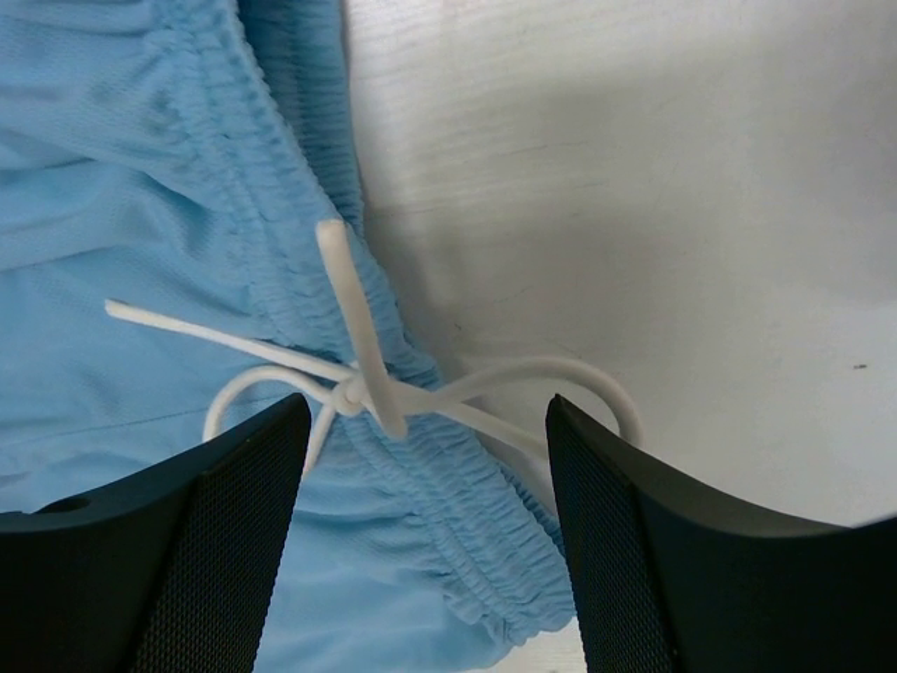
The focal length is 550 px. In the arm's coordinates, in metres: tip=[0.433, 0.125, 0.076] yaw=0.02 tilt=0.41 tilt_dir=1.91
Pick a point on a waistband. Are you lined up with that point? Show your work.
Waistband: pixel (266, 154)
Going straight down, the gripper lands at: (455, 308)
Gap right in the image ~ -0.055 m
Gap up in the image ~ 0.057 m
Image right, in the arm's axes = (cos(yaw), sin(yaw)) = (cos(0.02), sin(0.02)) = (1.000, 0.020)
Image up, in the arm's axes = (-sin(yaw), cos(yaw)) = (-0.020, 1.000)
Move = gap right * image right + gap up * image up = -0.055 * (1.000, 0.020) + 0.057 * (-0.020, 1.000) = (-0.056, 0.056) m
Target = tip + move = (0.433, 0.125) + (-0.056, 0.056) = (0.377, 0.181) m
Distance to move = sqrt((-0.056)**2 + 0.056**2) = 0.079 m
Lined up (within 0.02 m)? 0.079 >= 0.02, so no
